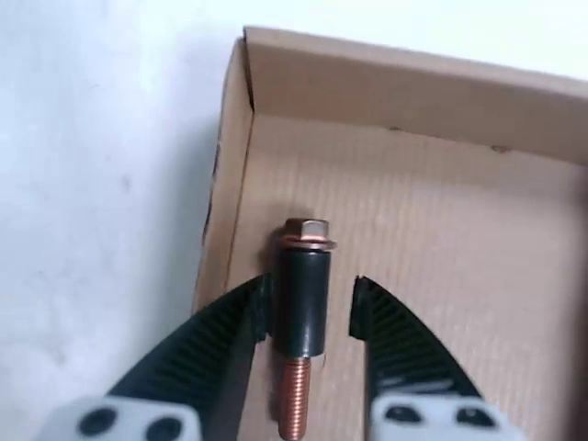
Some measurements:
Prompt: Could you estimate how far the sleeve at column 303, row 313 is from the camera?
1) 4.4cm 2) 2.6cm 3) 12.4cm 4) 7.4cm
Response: 3)

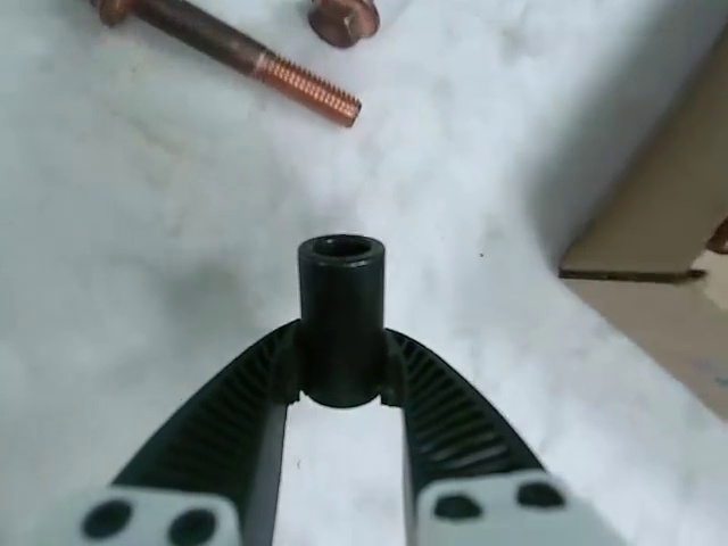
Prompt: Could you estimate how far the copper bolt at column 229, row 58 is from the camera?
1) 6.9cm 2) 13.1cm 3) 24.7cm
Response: 2)

